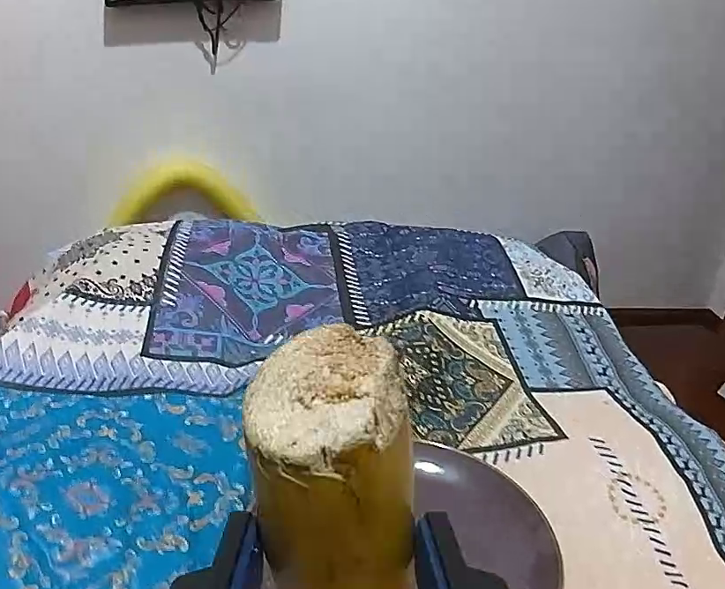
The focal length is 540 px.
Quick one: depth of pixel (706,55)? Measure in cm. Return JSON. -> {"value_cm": 148}
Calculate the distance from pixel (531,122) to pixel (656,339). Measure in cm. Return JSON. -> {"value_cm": 101}
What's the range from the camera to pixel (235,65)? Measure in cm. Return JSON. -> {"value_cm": 120}
